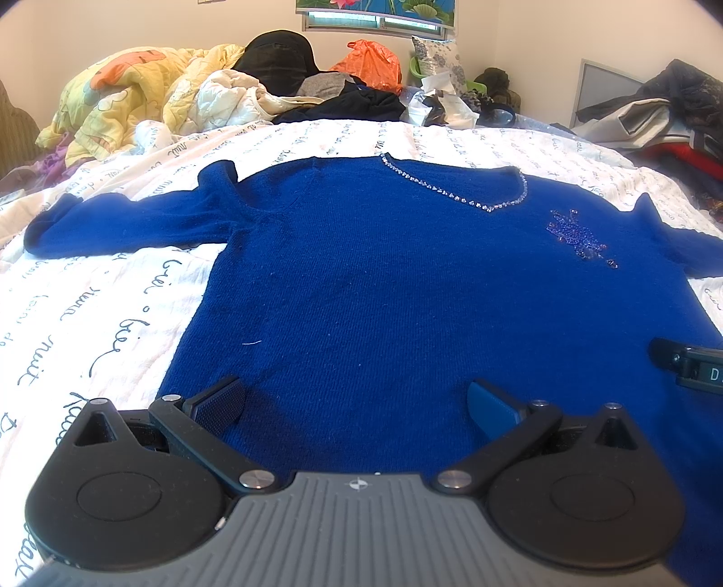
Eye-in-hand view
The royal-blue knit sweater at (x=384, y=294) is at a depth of 0.200 meters.
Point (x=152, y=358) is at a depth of 0.161 meters.
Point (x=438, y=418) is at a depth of 0.140 meters.
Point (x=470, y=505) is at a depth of 0.052 meters.
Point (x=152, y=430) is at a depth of 0.082 meters.
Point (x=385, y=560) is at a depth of 0.041 meters.
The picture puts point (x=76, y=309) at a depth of 0.185 meters.
